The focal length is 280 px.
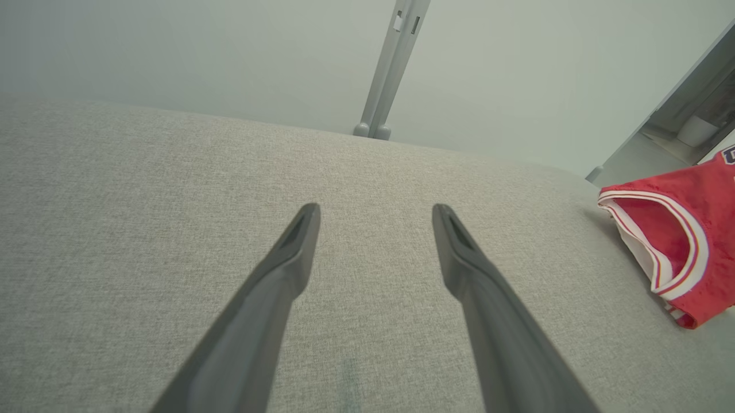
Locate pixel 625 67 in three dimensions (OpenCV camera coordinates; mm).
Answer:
(703, -355, 732)

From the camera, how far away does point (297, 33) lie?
53.7cm

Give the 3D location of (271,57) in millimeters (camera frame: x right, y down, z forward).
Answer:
(-191, -280, 555)

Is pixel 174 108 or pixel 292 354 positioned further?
pixel 174 108

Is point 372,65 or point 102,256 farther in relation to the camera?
point 372,65

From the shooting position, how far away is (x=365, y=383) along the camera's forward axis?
0.161m

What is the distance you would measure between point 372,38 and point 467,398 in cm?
61.4

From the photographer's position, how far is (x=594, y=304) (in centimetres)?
26.8

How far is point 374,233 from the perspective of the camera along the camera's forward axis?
0.246 metres

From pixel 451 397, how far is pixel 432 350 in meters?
0.028

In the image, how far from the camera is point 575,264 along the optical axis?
306 millimetres

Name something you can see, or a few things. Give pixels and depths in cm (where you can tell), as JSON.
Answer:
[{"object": "grey post", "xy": [390, 68], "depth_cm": 62.6}, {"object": "garment", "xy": [683, 241]}]

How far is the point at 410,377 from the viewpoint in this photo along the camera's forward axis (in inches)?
6.70

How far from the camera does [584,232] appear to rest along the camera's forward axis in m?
0.370

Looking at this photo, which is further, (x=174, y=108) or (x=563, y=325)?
(x=174, y=108)

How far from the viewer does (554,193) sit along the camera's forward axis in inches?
17.29

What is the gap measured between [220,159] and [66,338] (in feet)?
0.555

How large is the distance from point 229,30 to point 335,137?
13.83 inches
